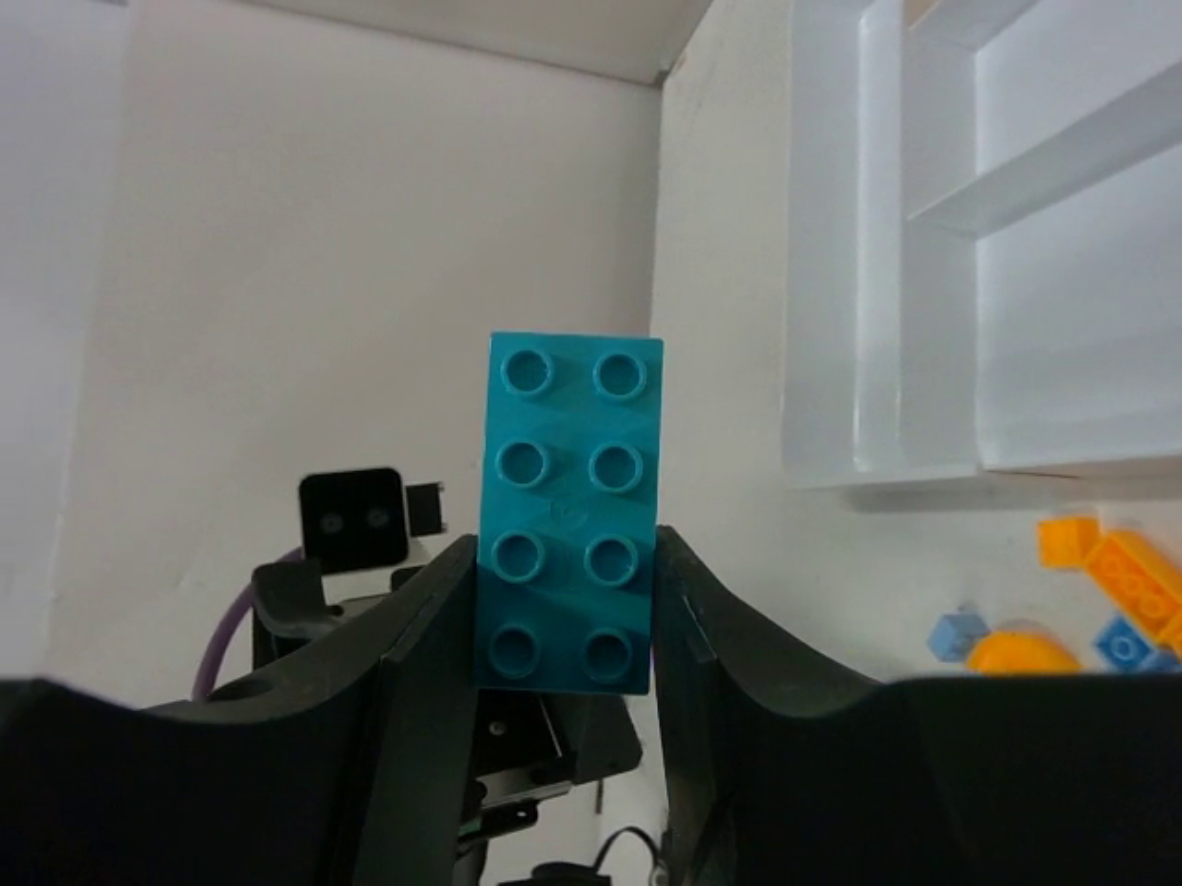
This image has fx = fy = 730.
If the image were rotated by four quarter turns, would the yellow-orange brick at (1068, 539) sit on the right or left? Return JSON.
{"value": "right"}
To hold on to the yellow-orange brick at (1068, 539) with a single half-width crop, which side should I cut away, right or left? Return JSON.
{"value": "left"}
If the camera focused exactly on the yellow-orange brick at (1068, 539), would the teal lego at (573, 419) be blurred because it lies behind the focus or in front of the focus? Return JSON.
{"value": "in front of the focus"}
